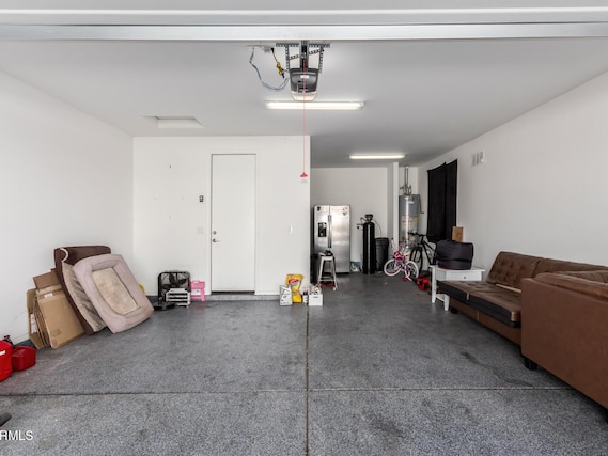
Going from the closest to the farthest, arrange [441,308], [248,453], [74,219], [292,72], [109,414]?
[248,453]
[109,414]
[292,72]
[74,219]
[441,308]

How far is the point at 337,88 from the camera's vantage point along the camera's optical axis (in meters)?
3.15

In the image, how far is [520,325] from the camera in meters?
2.90

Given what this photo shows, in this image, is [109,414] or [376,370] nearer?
[109,414]

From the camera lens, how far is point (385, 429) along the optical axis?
190 cm

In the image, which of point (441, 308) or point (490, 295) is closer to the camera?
point (490, 295)

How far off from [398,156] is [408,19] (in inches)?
186

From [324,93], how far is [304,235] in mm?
2390

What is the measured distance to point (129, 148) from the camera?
4881 millimetres

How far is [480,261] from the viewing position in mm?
5087

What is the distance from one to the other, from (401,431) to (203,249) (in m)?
3.99

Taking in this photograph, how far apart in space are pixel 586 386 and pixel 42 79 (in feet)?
17.5

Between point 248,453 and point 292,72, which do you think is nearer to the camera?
point 248,453

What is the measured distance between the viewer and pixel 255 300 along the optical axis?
496cm

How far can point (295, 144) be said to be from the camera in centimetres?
499

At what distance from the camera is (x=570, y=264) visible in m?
3.14

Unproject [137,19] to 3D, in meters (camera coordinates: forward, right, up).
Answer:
(2.07, -1.17, 1.47)

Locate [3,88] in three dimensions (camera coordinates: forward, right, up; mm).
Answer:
(2847, -2934, 1367)

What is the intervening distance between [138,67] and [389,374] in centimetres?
354

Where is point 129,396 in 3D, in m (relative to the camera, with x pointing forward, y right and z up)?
(2.24, -1.33, -1.29)

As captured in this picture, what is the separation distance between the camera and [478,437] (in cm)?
185

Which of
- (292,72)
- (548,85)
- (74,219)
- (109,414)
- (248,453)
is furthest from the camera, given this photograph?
(74,219)

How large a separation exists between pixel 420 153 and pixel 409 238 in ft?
7.42
